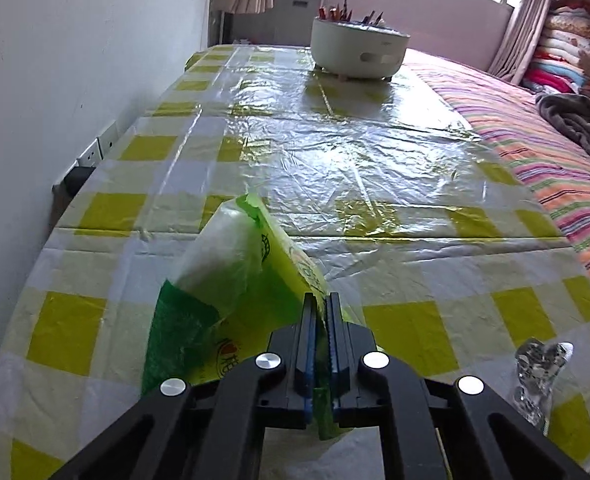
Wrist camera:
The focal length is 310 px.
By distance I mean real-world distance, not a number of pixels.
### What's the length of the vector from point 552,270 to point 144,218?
38.7cm

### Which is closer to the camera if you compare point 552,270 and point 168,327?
point 168,327

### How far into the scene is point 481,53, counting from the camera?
197.7cm

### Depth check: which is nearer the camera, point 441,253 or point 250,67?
point 441,253

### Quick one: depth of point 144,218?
22.7cm

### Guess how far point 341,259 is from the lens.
22.0cm

